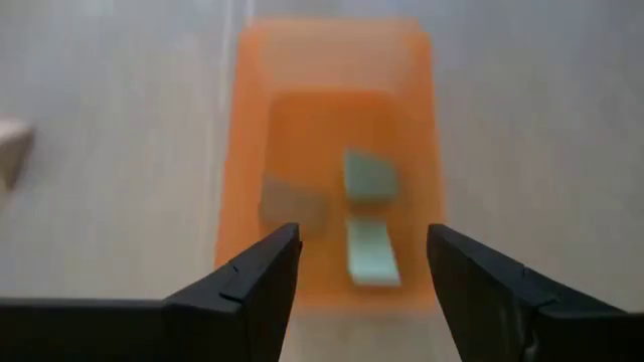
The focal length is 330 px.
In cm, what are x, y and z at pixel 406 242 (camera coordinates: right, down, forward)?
(6.0, 4.4, 24.2)

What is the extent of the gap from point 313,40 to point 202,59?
115mm

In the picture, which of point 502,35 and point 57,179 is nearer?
point 57,179

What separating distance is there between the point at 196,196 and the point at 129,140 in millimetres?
77

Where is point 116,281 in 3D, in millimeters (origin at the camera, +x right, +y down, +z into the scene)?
(-153, 71, 236)

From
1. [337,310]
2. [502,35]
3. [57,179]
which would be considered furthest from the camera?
[502,35]

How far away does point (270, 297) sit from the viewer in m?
0.075

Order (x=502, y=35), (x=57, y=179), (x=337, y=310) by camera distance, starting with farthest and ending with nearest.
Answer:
(x=502, y=35), (x=57, y=179), (x=337, y=310)

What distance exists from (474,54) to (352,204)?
0.179 metres

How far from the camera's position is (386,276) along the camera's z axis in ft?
0.633

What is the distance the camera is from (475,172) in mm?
261

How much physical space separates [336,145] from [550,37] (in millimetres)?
227

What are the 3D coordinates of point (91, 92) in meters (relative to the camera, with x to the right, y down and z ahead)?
(-0.202, -0.080, 0.278)

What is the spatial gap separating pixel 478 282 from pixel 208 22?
317mm

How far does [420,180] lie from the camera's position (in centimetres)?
25.7

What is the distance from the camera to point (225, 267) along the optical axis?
7.4 cm

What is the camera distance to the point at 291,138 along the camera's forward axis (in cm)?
26.6

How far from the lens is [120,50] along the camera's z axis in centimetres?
29.0

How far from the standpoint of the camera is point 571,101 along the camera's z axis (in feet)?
0.916

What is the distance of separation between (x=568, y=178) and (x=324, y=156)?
19.7 cm

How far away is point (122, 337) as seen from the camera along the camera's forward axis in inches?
1.43

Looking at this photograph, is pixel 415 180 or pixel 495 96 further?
pixel 495 96

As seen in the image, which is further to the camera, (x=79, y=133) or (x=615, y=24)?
(x=615, y=24)
